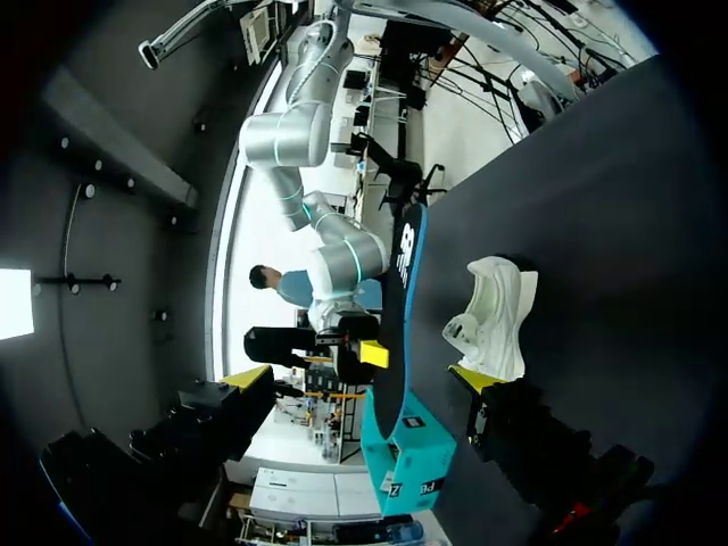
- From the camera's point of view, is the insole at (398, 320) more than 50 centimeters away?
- No
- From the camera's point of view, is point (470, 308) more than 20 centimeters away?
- Yes
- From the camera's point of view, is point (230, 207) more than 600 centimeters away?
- No
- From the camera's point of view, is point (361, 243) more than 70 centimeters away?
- No
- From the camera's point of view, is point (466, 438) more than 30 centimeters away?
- Yes
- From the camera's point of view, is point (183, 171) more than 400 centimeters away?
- No
